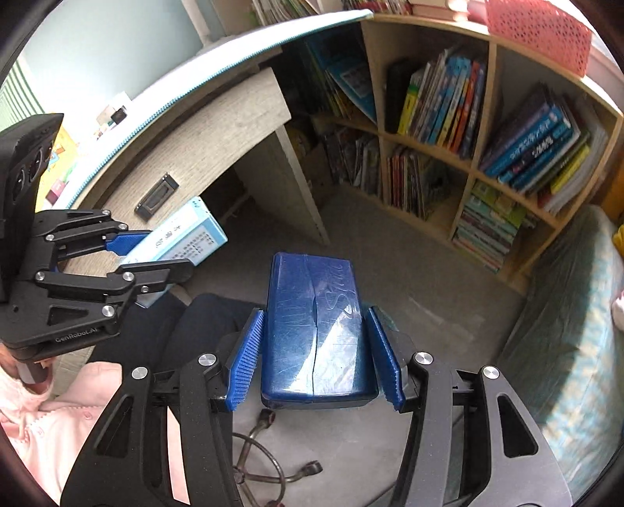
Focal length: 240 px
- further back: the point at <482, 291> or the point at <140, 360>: point at <482, 291>
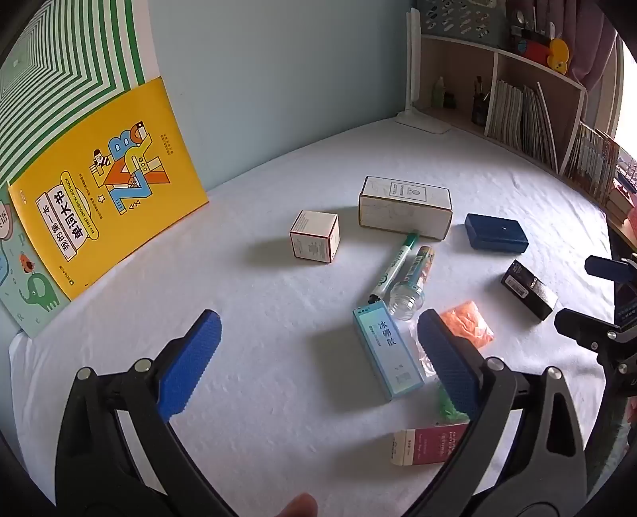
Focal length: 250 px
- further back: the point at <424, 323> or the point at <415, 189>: point at <415, 189>
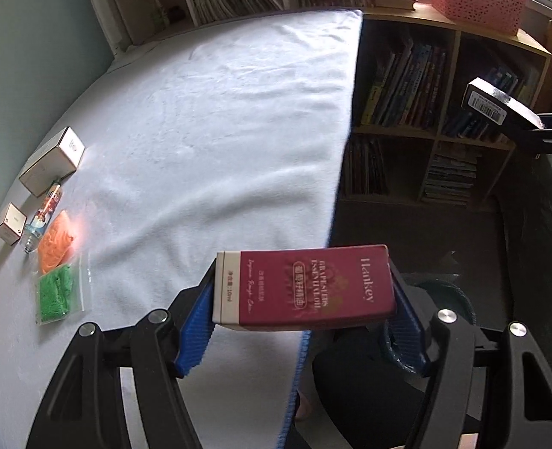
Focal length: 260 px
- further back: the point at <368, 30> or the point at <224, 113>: point at <368, 30>
